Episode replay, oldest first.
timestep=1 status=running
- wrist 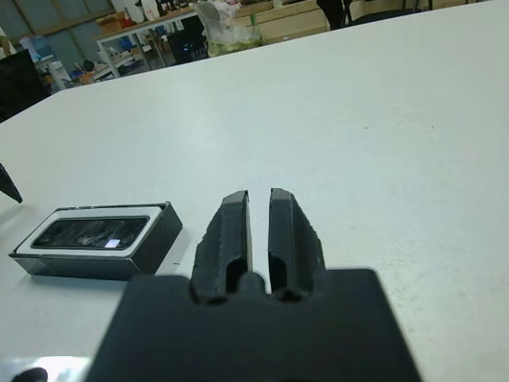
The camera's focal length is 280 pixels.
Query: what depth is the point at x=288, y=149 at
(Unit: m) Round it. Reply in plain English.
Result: That's 0.25 m.
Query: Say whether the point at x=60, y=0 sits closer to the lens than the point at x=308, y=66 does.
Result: no
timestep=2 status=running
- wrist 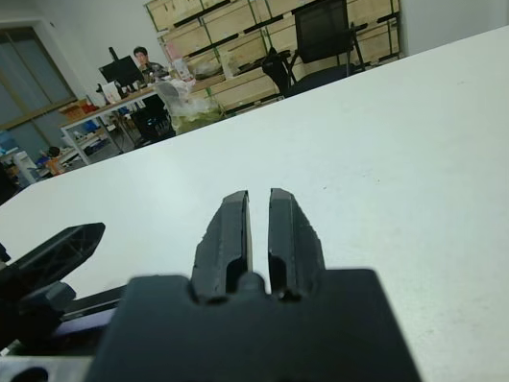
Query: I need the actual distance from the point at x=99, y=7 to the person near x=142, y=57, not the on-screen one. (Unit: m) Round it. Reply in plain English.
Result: The distance is about 1.00 m.
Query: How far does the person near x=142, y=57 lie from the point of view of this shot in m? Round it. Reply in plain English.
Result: Roughly 3.54 m from the viewpoint.
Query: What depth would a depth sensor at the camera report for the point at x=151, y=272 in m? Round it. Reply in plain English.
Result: 0.26 m, roughly.
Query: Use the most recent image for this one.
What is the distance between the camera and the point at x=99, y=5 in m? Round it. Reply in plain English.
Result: Somewhere near 3.75 m.
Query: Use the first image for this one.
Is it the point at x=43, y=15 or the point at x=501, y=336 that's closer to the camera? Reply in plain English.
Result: Pretty sure it's the point at x=501, y=336.
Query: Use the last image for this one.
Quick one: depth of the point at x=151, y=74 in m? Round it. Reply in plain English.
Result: Roughly 3.54 m from the viewpoint.
